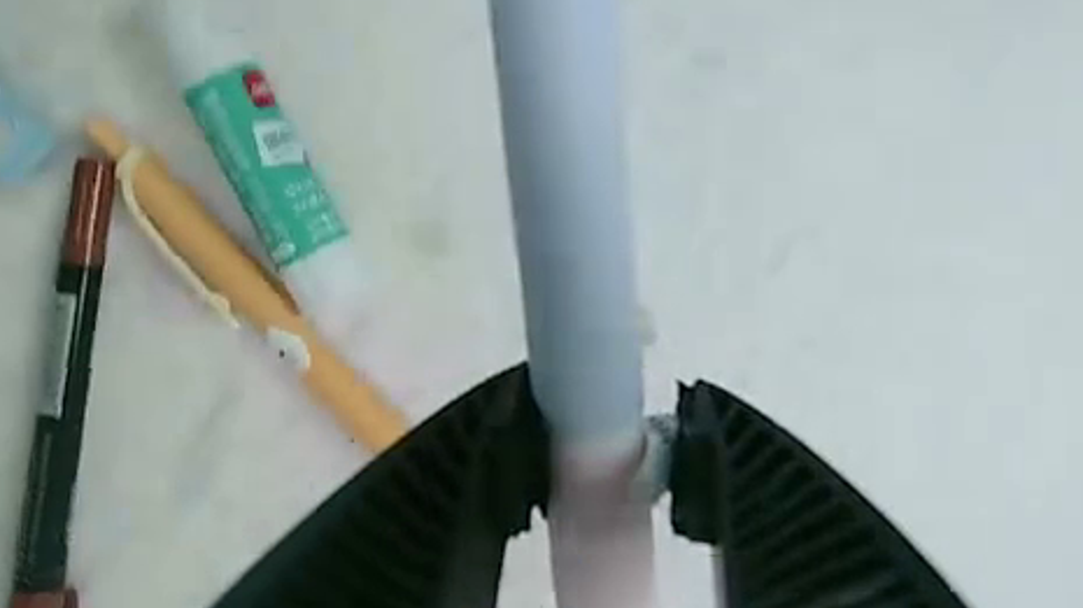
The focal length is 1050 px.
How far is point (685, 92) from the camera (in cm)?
31.1
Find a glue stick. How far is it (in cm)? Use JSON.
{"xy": [238, 115], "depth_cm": 25.5}
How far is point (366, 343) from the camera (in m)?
0.280
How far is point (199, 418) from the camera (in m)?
0.265
